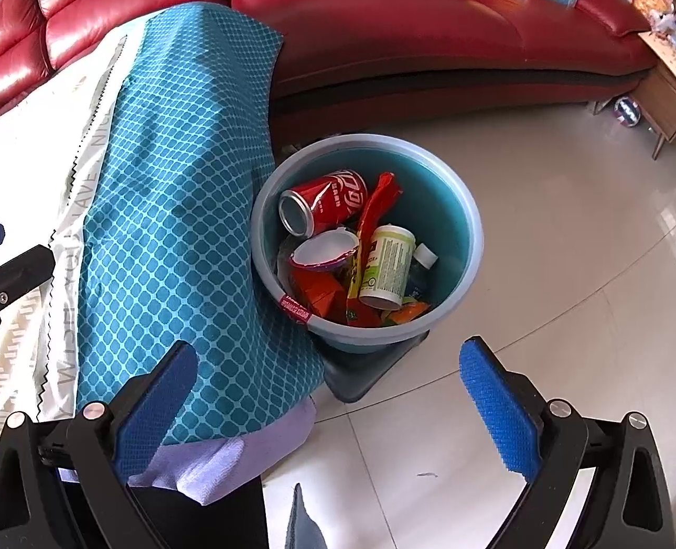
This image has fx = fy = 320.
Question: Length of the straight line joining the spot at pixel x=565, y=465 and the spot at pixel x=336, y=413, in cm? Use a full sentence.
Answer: The spot at pixel x=336, y=413 lies at a distance from the spot at pixel x=565, y=465 of about 64.2cm.

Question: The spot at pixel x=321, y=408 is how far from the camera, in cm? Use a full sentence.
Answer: The spot at pixel x=321, y=408 lies at roughly 64.0cm from the camera.

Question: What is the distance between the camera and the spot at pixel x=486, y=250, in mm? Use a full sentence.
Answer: In camera coordinates, the spot at pixel x=486, y=250 has a depth of 767mm.

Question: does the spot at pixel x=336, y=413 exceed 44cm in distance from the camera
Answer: Yes.

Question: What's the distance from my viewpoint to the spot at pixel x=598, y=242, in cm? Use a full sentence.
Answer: Seen from the camera, the spot at pixel x=598, y=242 lies at a depth of 77.0cm.

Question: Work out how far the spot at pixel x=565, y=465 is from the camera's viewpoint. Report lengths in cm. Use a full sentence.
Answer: The z-distance from the camera to the spot at pixel x=565, y=465 is 4.8cm.

